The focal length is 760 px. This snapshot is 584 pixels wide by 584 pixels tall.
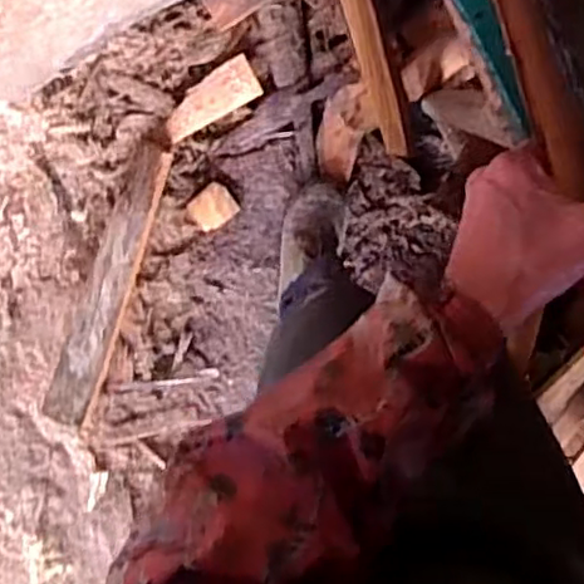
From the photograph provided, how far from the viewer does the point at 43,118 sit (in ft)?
4.205

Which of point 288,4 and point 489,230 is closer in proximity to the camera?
point 489,230

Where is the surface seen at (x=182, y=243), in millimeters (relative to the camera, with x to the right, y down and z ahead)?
(-193, -93, 1353)

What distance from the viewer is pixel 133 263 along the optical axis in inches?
52.34

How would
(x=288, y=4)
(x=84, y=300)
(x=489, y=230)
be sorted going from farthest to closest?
1. (x=84, y=300)
2. (x=288, y=4)
3. (x=489, y=230)

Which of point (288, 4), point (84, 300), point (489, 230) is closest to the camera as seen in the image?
point (489, 230)

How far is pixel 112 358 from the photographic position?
1.404 m

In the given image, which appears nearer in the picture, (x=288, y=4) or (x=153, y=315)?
(x=288, y=4)

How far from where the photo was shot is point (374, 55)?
1.124 metres

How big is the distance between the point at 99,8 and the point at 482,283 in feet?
2.598

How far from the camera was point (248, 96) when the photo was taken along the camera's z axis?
125.8cm

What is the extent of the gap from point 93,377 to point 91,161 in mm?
381

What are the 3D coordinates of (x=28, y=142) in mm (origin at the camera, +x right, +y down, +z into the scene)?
(-462, -265, 1311)

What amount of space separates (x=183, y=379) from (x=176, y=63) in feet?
1.845

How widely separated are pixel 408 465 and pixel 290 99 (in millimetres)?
960

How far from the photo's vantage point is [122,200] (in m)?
1.304

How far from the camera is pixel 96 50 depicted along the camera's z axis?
1.190m

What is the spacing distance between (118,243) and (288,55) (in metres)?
0.431

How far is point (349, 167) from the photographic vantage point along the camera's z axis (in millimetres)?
1305

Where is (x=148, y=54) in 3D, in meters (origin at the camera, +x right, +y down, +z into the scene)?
(-0.237, -0.394, 1.213)

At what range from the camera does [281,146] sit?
130.1cm

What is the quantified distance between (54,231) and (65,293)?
115mm

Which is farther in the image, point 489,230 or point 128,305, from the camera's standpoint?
point 128,305
